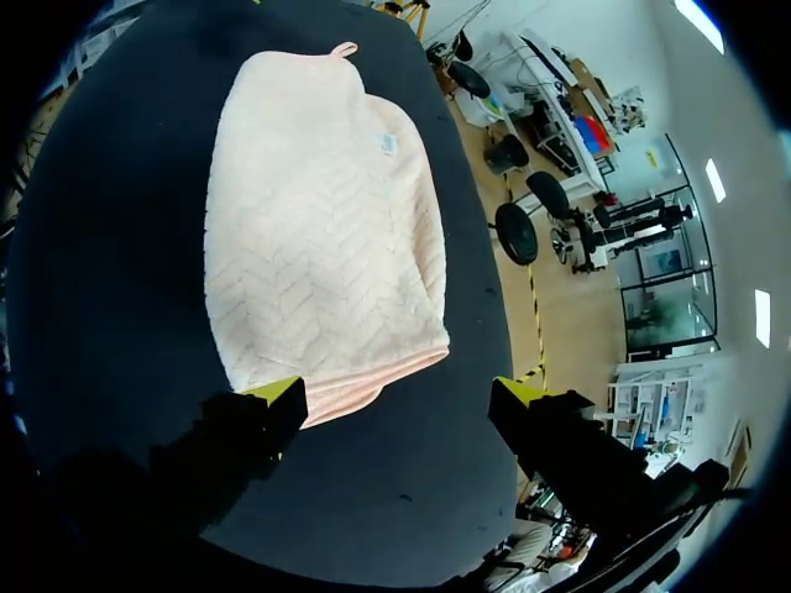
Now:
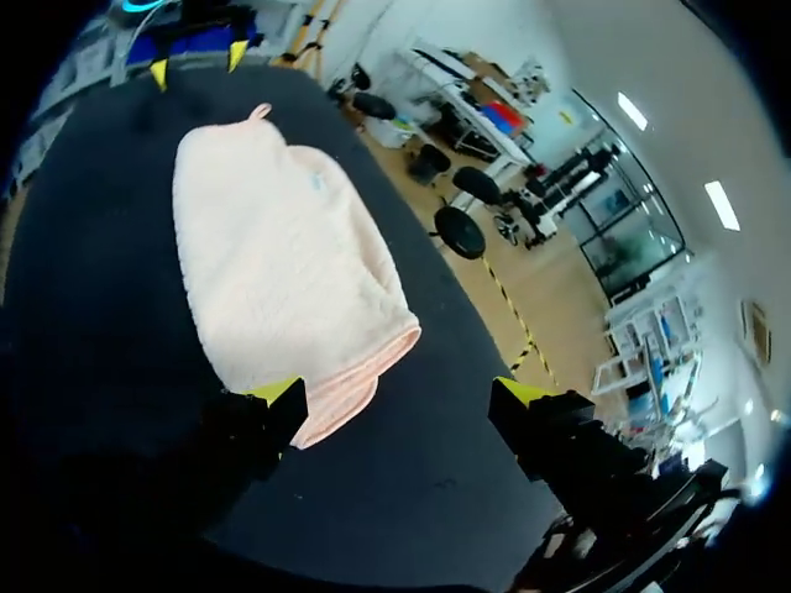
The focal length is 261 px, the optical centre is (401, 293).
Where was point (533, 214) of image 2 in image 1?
[590, 240]
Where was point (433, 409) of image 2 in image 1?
[428, 425]
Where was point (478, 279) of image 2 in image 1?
[517, 285]
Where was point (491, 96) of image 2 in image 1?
[587, 110]
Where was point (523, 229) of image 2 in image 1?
[576, 251]
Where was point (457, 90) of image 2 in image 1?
[556, 92]
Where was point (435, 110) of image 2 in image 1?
[528, 104]
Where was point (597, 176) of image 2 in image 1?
[663, 229]
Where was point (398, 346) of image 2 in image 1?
[418, 363]
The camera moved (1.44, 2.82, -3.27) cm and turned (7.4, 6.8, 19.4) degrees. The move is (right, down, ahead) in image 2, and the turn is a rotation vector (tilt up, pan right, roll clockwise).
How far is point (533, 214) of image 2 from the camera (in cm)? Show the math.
In image 1: (590, 240)
Lens distortion: too large to triangulate
Depth by eye ≈ 218.7 cm
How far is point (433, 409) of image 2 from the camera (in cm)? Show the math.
In image 1: (428, 425)
Lens distortion: too large to triangulate
Depth by eye ≈ 26.4 cm
